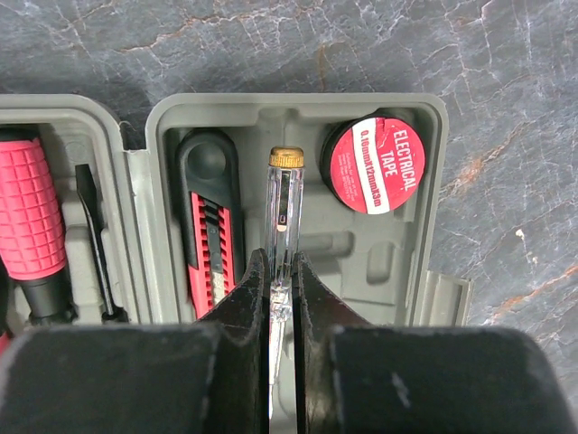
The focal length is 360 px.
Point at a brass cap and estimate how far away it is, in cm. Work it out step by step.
Pixel: (284, 157)
Endpoints: (269, 157), (302, 157)
Size in pixels = 302 − 269 = 33 px
Real size ≈ 1.1 cm
Depth = focal length × real size ÷ size in pixels = 360 × 1.1 ÷ 33 = 12.0 cm
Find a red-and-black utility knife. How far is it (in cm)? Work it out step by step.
Pixel: (208, 160)
Endpoints: (180, 224), (242, 219)
Size in pixels = √((242 − 180)² + (224 − 219)²) = 62 px
Real size ≈ 2.5 cm
Depth = focal length × real size ÷ size in pixels = 360 × 2.5 ÷ 62 = 14.5 cm
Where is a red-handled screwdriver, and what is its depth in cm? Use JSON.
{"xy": [32, 253], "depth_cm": 13.1}
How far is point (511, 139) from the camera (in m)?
0.185
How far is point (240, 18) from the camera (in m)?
0.141
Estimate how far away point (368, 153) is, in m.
0.147
